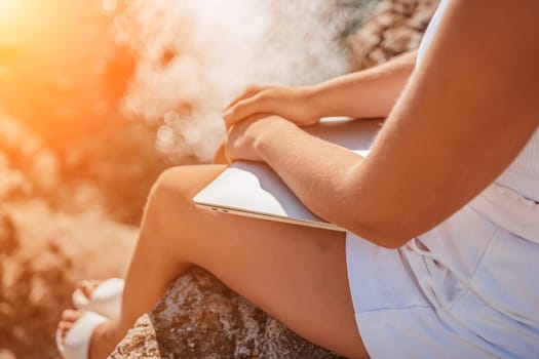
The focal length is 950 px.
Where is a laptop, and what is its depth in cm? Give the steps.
Pixel: (271, 189)
Edges: (201, 207), (380, 123)
Apparent span = sqrt((380 - 201)^2 + (207 - 123)^2) = 198 px
Real span ≈ 27.0 cm
Distance from the camera = focal length * real span / apparent span = 950 * 27.0 / 198 = 129.5 cm
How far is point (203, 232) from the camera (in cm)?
135.0
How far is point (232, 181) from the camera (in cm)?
132.7
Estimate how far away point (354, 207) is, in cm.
109.6
